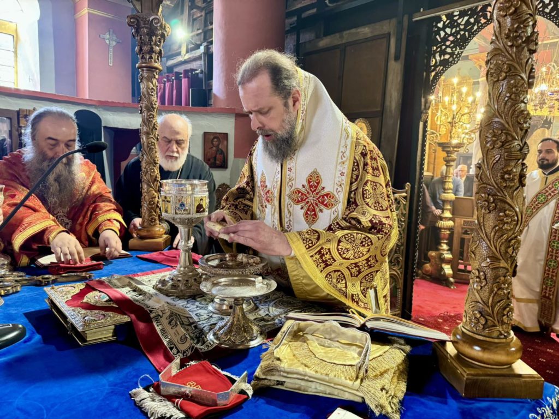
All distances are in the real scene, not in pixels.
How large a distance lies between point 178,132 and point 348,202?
111 inches

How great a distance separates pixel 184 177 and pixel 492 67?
11.9 feet

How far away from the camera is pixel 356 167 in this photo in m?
2.04

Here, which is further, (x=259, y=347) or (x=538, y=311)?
(x=538, y=311)

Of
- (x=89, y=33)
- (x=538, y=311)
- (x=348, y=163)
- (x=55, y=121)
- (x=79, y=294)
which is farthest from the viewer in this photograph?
(x=89, y=33)

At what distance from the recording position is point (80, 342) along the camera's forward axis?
141 cm

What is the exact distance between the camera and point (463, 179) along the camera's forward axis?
726 cm

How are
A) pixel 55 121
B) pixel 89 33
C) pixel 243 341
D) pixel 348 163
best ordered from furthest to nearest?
pixel 89 33
pixel 55 121
pixel 348 163
pixel 243 341

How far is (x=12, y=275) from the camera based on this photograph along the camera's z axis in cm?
216

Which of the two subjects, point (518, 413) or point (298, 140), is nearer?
point (518, 413)

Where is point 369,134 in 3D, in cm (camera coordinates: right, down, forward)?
(118, -99, 510)

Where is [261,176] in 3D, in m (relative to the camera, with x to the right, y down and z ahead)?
(-0.11, -0.20, 2.39)

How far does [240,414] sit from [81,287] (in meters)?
1.14

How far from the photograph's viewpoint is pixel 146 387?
1.15 meters

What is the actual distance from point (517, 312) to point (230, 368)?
4.25m

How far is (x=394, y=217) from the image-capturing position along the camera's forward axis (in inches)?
79.0

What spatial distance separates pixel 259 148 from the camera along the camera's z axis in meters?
2.49

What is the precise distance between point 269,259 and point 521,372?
1301 millimetres

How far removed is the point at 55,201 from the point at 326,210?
6.94 feet

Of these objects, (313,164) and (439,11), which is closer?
(313,164)

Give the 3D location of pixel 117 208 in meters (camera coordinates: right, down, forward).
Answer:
(-1.32, -0.01, 3.17)

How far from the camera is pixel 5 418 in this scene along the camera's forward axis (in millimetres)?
1009

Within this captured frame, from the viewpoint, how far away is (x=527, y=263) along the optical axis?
4.38 m
